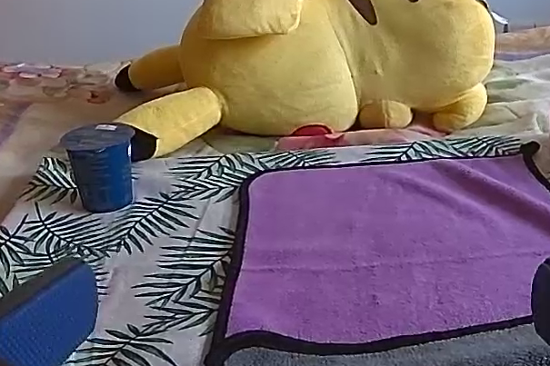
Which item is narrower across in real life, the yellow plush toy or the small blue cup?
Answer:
small blue cup
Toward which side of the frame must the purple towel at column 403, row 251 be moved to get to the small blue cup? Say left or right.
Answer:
left
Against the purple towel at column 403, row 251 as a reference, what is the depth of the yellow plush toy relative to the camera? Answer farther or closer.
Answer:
farther
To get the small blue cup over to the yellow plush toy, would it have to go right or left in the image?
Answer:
right
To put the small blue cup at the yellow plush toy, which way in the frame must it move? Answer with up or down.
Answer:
up
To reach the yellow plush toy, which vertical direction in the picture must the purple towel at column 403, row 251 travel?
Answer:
up
